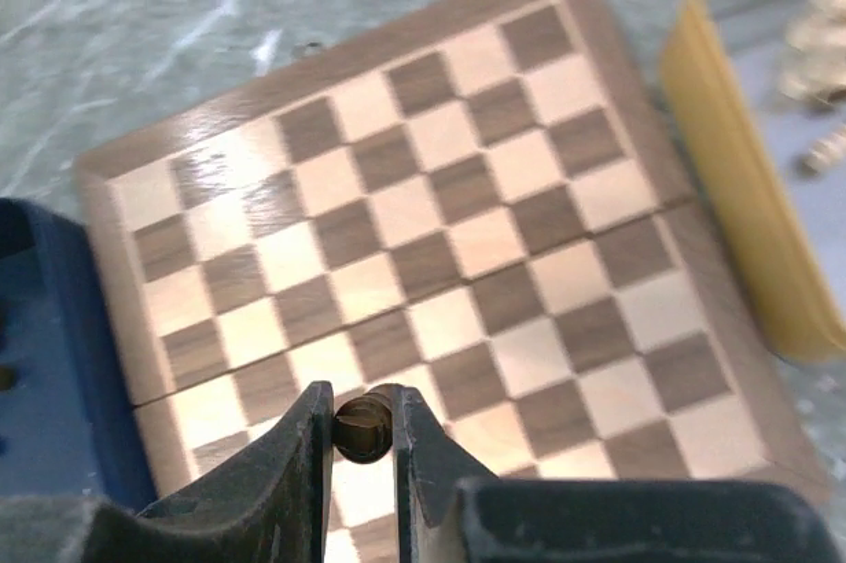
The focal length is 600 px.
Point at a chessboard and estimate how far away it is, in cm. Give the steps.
Pixel: (414, 219)
Edge pixels: (94, 243), (720, 250)
Span in the image = sqrt((720 - 94)^2 + (250 - 243)^2) = 626 px
True span: about 31.0 cm
Distance from the camera = focal length * true span / span in the image = 600 * 31.0 / 626 = 29.7 cm
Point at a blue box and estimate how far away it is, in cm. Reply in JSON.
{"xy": [8, 253], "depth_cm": 34.3}
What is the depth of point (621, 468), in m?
0.26
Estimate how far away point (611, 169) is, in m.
0.28
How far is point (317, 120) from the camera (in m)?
0.31
